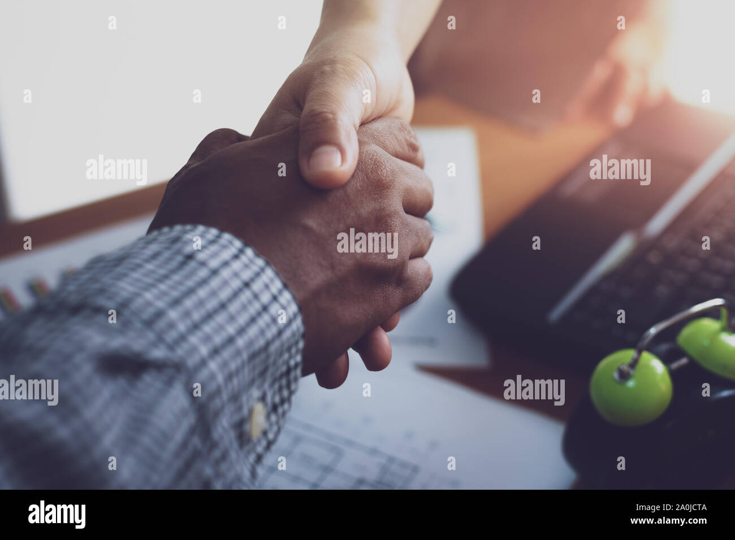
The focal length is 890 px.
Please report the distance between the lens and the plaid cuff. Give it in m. 0.379
